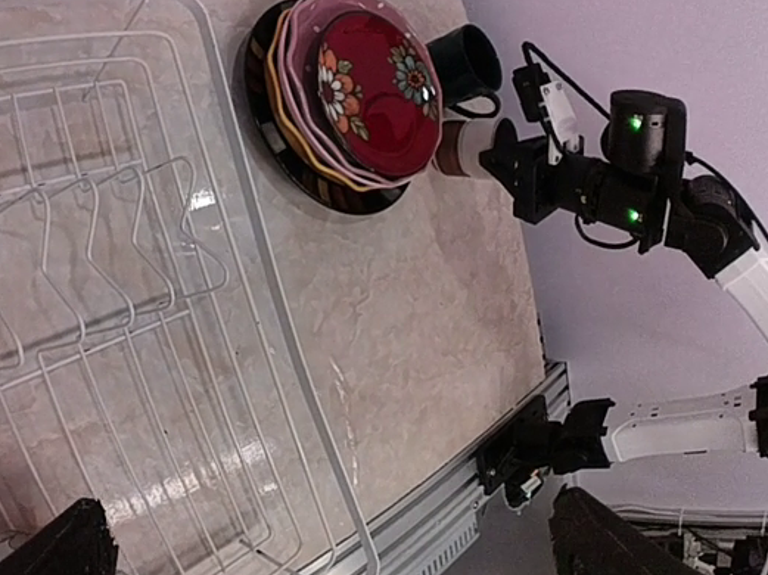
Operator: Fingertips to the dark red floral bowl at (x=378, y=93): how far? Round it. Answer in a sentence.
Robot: Distance is 42 cm.
